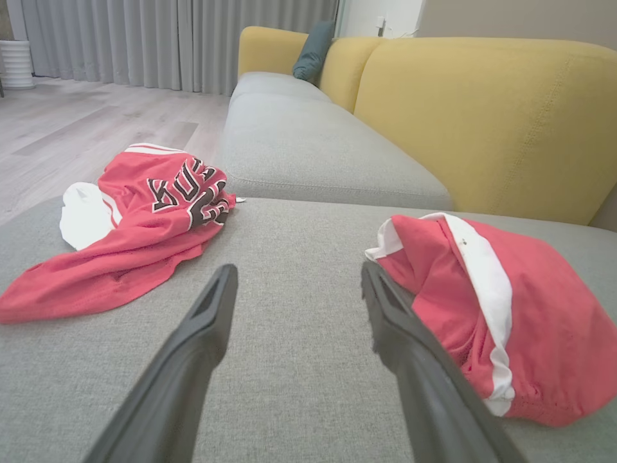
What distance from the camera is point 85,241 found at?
305 mm

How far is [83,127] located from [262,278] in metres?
2.164

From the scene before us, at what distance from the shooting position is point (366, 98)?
148.7 centimetres

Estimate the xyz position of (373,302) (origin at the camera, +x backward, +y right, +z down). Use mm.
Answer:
(-90, 19, 20)

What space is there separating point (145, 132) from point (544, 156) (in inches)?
79.58

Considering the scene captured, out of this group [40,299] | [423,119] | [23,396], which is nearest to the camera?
[23,396]

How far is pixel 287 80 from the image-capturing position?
2183 millimetres

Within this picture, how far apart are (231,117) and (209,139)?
0.969m

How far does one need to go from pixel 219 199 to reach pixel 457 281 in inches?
10.56

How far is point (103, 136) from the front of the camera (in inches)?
69.07

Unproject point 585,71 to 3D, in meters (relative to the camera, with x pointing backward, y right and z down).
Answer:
(-0.588, 0.517, -0.299)

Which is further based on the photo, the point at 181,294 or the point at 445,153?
the point at 445,153

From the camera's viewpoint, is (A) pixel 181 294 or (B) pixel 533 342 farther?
(A) pixel 181 294

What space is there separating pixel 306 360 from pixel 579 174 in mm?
756

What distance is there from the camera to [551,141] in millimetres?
631

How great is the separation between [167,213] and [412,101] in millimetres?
1002

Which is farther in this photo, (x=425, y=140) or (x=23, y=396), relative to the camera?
(x=425, y=140)

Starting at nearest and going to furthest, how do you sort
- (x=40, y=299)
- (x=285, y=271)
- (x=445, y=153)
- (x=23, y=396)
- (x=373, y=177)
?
1. (x=23, y=396)
2. (x=40, y=299)
3. (x=285, y=271)
4. (x=373, y=177)
5. (x=445, y=153)

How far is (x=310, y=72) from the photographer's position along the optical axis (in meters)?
2.316

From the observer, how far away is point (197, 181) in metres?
0.340

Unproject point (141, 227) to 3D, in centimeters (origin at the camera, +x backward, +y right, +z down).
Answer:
(-28.0, -15.2, -0.4)

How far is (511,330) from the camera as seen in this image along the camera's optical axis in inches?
8.13

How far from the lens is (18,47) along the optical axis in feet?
7.865
